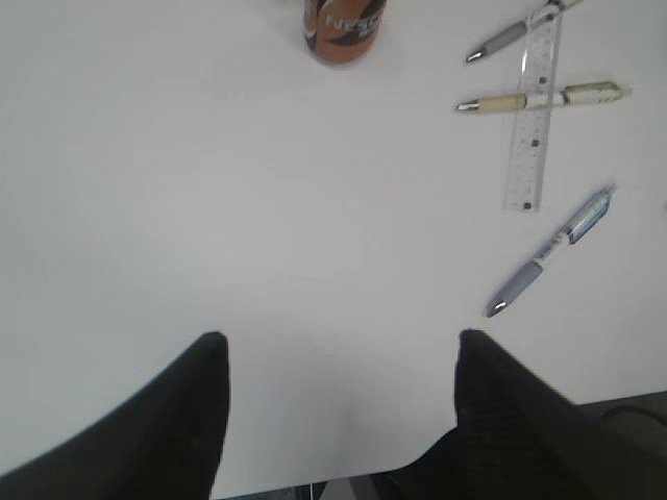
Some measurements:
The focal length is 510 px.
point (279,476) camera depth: 36.7 centimeters
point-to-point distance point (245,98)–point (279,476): 28.1 centimeters
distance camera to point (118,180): 38.3 centimeters
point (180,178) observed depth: 38.7 centimeters
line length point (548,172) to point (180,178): 28.8 centimeters
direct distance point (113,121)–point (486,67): 29.5 centimeters
